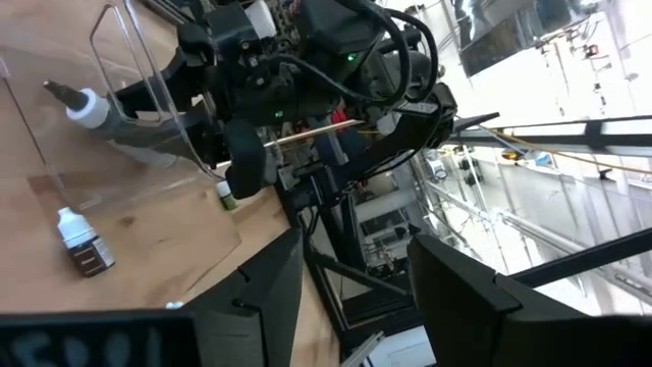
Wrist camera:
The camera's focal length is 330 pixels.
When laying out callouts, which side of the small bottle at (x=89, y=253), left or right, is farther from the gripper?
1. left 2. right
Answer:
1
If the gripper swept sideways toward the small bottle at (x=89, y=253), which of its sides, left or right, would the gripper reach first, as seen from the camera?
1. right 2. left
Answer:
1
